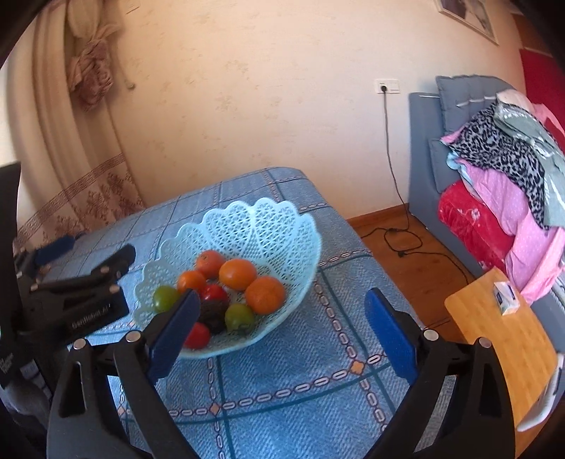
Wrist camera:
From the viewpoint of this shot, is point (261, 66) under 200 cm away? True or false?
True
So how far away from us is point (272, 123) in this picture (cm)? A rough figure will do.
It's 102 cm away.
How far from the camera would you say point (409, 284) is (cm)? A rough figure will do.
I'd say 98 cm.
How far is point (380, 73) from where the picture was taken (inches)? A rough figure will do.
I'd estimate 36 in.
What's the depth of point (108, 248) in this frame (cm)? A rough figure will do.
That's 40 cm.
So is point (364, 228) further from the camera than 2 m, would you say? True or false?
False
